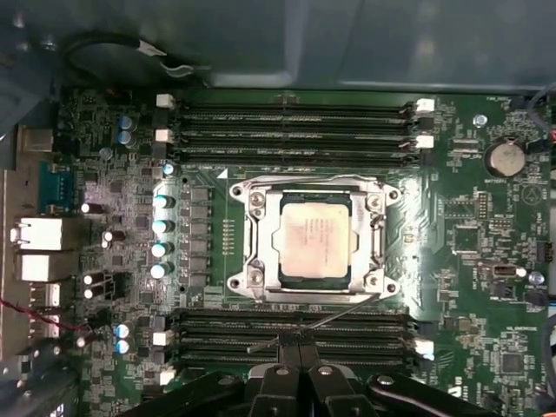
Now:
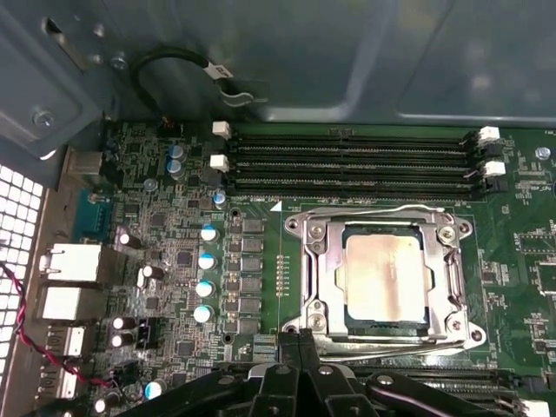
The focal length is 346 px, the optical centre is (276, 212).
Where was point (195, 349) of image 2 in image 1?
[155, 298]
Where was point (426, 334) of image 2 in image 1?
[347, 287]
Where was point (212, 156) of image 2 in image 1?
[157, 131]
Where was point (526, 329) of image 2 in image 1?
[435, 282]
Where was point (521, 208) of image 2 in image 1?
[450, 176]
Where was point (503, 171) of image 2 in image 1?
[431, 144]
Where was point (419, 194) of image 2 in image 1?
[355, 162]
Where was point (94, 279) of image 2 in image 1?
[59, 248]
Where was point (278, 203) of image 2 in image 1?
[224, 171]
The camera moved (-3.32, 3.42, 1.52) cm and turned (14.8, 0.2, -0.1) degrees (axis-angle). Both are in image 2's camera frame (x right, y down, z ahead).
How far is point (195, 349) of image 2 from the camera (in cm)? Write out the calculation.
Same point in image 1: (155, 298)
Lens distortion: small
With the camera's turn undone = (155, 298) rotated by (-14.8, -0.2, 0.1) degrees = (140, 402)
Disparity in x = 140 − 195 = -55 px
Pixels from centre = 140 − 276 = -136 px
Depth = (focal length × move right − pixels from centre × move ahead) ÷ disparity = (346 × (-3.32) − (-136) × 1.52) ÷ (-55) = (-1148.72 − (-206.72)) ÷ (-55) = -942 ÷ (-55) = 17.1 cm
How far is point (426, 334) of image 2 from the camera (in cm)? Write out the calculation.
Same point in image 1: (347, 287)
Lens distortion: small
With the camera's turn undone = (347, 287) rotated by (-14.8, -0.2, 0.1) degrees = (352, 389)
Disparity in x = 352 − 426 = -74 px
Pixels from centre = 352 − 276 = 76 px
Depth = (focal length × move right − pixels from centre × move ahead) ÷ disparity = (346 × (-3.32) − 76 × 1.52) ÷ (-74) = (-1148.72 − 115.52) ÷ (-74) = -1264.24 ÷ (-74) = 17.1 cm
